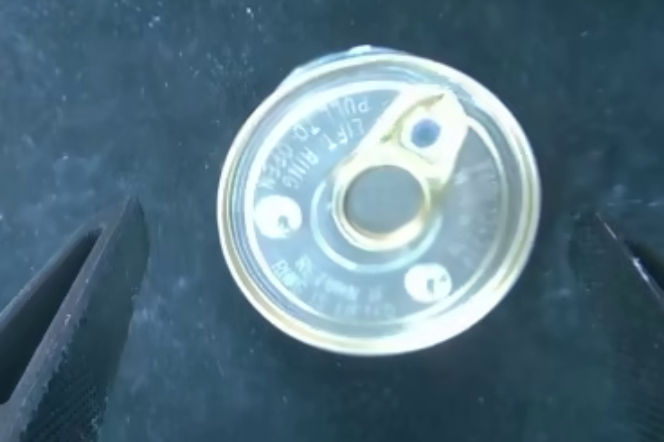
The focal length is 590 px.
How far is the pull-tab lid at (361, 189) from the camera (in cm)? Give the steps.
Actual span ~ 6.5 cm
Edge pixels: (266, 100), (491, 310)
Span in pixels = sqrt((491 - 266)**2 + (310 - 100)**2) = 308 px
Depth = focal length * actual span / span in pixels = 590 * 6.5 / 308 = 12.5 cm
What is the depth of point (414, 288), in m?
0.13
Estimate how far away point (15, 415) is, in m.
0.08
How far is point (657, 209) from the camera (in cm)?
15.2
